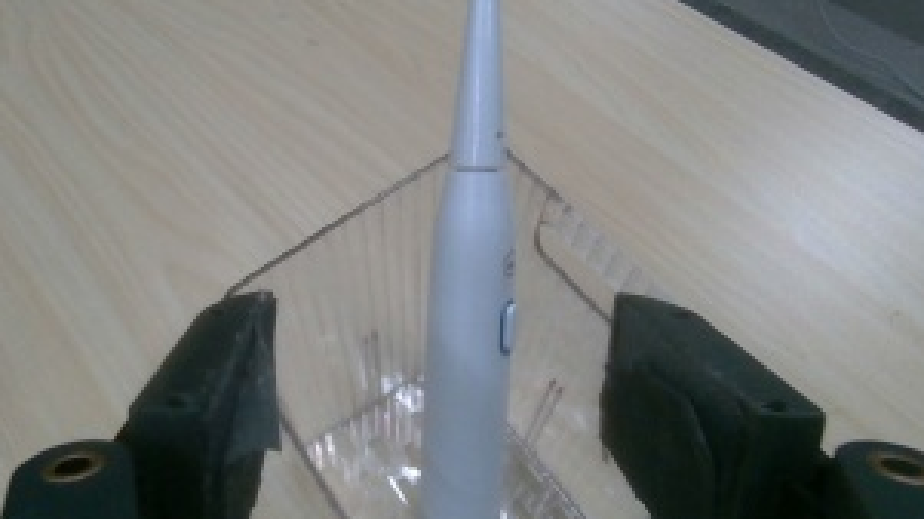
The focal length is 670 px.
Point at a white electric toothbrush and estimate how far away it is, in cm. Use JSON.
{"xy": [468, 388], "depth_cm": 17.9}
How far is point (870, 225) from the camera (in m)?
0.319
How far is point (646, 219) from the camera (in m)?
0.323
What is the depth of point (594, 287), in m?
0.180
